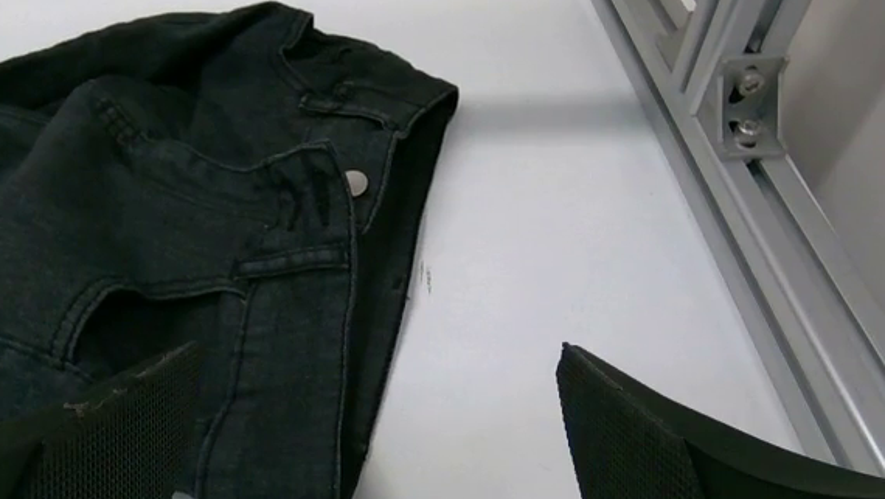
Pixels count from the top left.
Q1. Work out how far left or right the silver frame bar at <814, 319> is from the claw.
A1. 19.0 cm right

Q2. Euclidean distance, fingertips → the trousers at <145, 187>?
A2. 23.8 cm

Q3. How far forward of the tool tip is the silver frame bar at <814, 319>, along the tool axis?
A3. 8.0 cm

